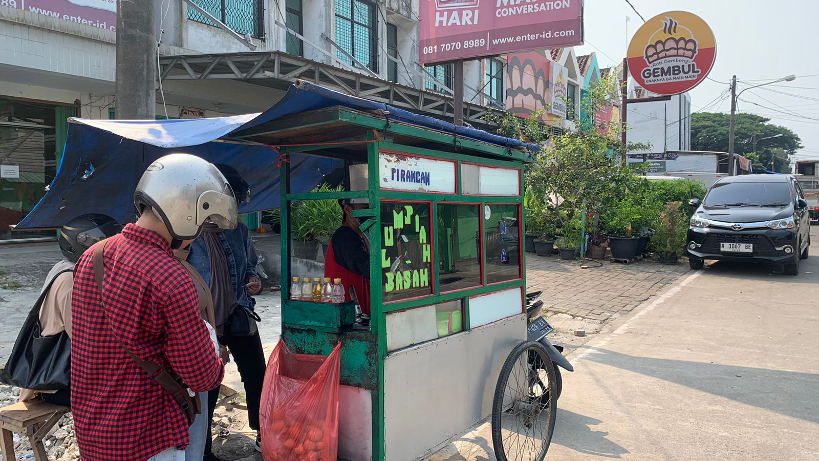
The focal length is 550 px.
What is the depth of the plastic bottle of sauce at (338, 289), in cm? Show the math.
Edge pixels: (338, 278), (338, 303)
True span ≈ 14.0 cm
Apparent span = 303 − 278 = 25 px
Distance = focal length × true span ÷ apparent span = 550 × 14.0 ÷ 25 = 308.0 cm
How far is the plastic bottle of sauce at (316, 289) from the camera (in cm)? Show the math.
Edge pixels: (317, 277), (316, 301)
True span ≈ 13.7 cm
Apparent span = √((317 − 316)² + (301 − 277)²) = 24 px
Distance = focal length × true span ÷ apparent span = 550 × 13.7 ÷ 24 = 314.0 cm
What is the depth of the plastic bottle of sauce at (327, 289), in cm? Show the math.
Edge pixels: (328, 277), (326, 302)
True span ≈ 13.8 cm
Apparent span = √((328 − 326)² + (302 − 277)²) = 25 px
Distance = focal length × true span ÷ apparent span = 550 × 13.8 ÷ 25 = 303.6 cm
